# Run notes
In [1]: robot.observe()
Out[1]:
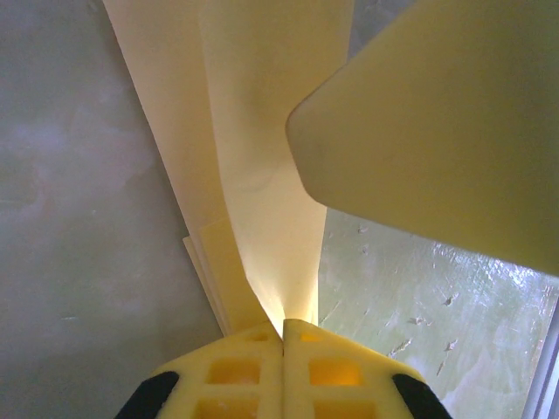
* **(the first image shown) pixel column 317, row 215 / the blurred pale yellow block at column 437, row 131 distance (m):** 0.070
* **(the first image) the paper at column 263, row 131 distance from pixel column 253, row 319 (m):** 0.051
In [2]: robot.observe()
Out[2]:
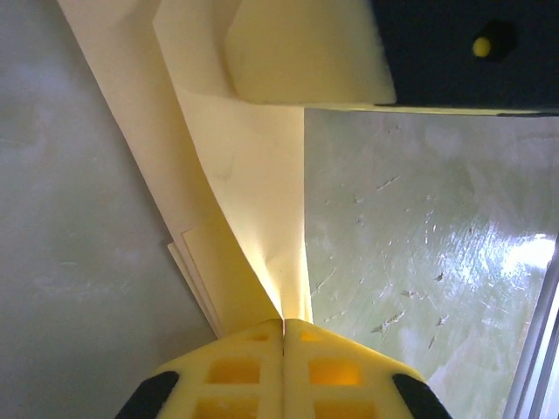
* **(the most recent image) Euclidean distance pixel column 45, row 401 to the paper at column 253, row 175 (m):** 0.066
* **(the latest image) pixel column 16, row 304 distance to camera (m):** 0.067
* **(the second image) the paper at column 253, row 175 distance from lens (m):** 0.092
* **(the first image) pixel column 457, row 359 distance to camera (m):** 0.137
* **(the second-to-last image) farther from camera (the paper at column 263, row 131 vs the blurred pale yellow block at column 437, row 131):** paper
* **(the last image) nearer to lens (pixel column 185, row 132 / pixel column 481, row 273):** pixel column 185, row 132
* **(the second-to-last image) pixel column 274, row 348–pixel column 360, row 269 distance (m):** 0.050
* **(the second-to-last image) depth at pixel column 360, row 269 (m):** 0.114
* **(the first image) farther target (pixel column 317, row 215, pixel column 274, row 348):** pixel column 317, row 215
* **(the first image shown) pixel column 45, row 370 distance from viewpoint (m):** 0.070
